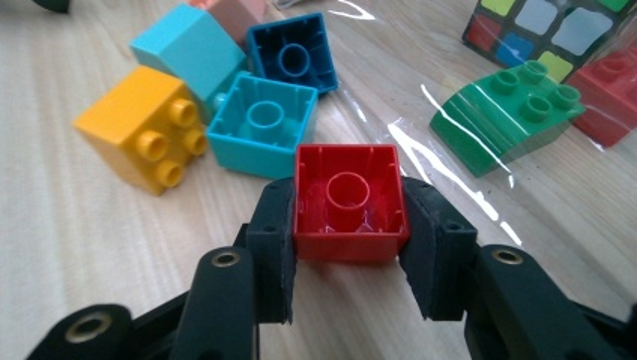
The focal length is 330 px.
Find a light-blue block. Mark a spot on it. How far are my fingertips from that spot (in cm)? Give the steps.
Where the fingertips would meet: pixel (343, 199), depth ~ 11.2 cm
Light-blue block: pixel (263, 131), depth ~ 11.4 cm
Forward = object depth - fingertip depth = 11.4 - 11.2 = 0.2 cm
Right of the fingertips ~ -2.8 cm
Down from the fingertips ~ -2.4 cm
Straight-line distance = sqrt(forward**2 + right**2 + down**2) = sqrt(0.2**2 + (-2.8)**2 + (-2.4)**2) = 3.7 cm
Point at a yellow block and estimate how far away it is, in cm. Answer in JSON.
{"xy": [141, 135], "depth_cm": 10.1}
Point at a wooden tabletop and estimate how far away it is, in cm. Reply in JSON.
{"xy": [68, 225], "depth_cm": 11.4}
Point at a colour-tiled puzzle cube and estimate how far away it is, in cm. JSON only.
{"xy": [549, 29], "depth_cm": 14.2}
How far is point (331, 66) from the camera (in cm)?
14.1
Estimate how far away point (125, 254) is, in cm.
11.0
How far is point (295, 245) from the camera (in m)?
0.081
